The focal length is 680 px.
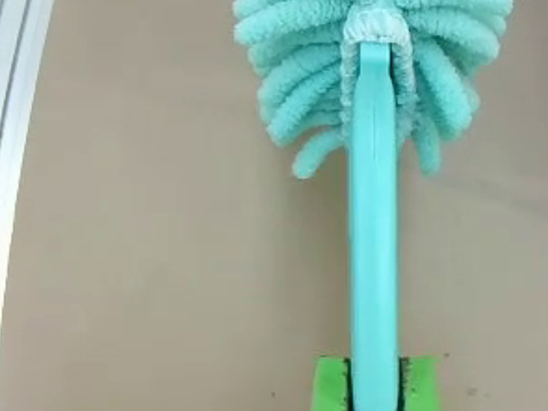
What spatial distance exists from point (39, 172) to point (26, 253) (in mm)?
55

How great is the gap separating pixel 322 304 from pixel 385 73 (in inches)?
10.57

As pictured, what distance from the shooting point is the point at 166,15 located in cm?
43.4

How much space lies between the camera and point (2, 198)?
0.580 m

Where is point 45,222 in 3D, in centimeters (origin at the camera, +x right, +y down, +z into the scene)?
(-15.1, 1.1, 43.1)

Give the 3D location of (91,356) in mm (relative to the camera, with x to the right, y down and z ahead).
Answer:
(-115, 94, 409)

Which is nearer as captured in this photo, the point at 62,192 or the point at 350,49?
the point at 350,49

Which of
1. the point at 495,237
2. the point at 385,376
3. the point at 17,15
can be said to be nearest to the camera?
the point at 385,376

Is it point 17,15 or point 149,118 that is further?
point 17,15

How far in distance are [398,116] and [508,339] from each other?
259 millimetres

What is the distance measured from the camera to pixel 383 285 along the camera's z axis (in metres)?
0.126

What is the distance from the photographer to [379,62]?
0.408 feet

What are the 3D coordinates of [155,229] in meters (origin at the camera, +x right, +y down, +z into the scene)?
(-0.073, 0.015, 0.412)

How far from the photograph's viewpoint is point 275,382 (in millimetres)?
380

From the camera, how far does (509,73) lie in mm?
377

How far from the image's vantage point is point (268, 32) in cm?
13.5

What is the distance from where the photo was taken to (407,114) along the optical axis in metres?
0.136

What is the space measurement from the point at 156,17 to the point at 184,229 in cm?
14.4

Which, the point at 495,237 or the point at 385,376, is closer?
the point at 385,376

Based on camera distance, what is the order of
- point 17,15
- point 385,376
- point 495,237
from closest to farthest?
1. point 385,376
2. point 495,237
3. point 17,15

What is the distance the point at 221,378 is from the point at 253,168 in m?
0.126

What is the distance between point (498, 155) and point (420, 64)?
0.256 meters

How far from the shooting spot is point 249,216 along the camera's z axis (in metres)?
0.399
